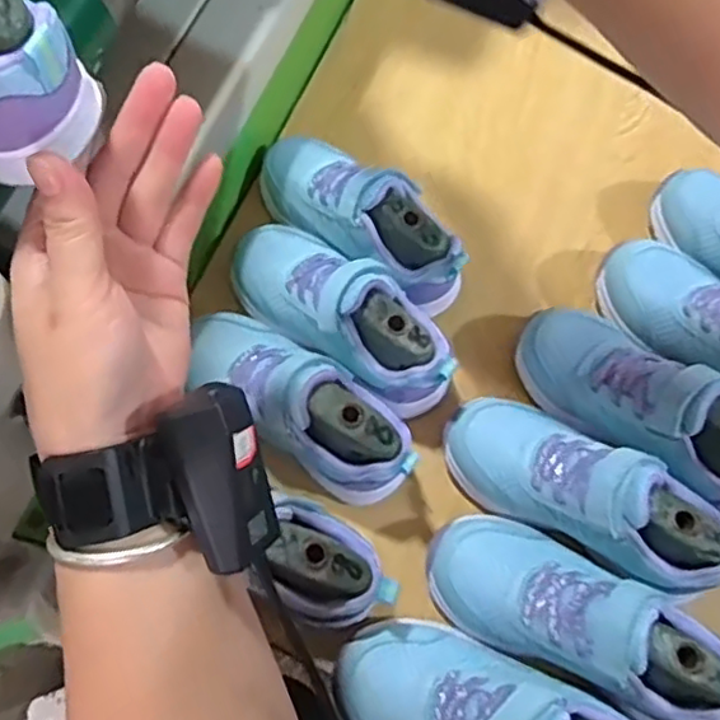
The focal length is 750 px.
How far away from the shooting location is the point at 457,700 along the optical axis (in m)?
0.424

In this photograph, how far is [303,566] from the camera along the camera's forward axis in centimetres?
41.4

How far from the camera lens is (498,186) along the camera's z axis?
596mm

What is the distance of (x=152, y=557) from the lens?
0.304 meters

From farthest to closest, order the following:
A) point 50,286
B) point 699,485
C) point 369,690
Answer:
point 699,485
point 369,690
point 50,286

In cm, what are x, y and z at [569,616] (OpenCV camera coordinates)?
(10.8, 13.4, 43.6)

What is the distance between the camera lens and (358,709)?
43.6cm

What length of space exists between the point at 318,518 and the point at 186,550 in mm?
140

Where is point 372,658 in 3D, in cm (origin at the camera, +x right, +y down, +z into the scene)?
(0.4, 16.4, 44.3)

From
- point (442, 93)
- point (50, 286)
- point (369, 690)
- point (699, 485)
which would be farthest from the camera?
point (442, 93)

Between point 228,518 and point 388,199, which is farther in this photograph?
point 388,199

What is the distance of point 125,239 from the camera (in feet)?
1.032

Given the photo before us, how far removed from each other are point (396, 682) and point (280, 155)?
349 mm

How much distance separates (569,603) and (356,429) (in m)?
0.145

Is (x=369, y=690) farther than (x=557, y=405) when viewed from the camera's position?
No

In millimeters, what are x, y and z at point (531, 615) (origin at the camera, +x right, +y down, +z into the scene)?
(91, 138, 447)

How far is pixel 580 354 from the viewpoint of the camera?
502 mm

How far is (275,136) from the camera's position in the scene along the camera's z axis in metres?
0.578

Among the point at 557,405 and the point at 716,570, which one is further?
the point at 557,405

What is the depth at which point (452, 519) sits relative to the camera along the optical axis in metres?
0.512

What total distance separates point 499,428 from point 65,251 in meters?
0.308

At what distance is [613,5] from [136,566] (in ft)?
0.950
